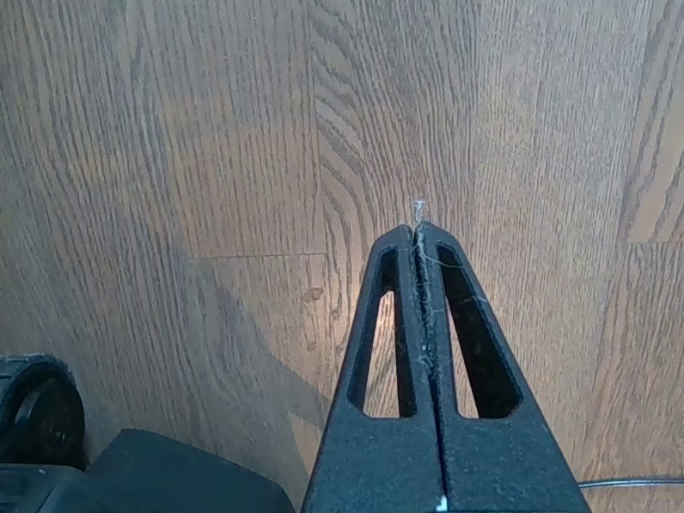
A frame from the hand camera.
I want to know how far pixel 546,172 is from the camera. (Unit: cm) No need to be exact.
44
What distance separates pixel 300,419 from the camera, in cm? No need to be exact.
55
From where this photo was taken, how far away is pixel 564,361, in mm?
505
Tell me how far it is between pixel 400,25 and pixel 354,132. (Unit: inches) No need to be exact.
3
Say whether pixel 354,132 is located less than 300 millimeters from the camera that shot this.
nope
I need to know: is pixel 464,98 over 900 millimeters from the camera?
nope
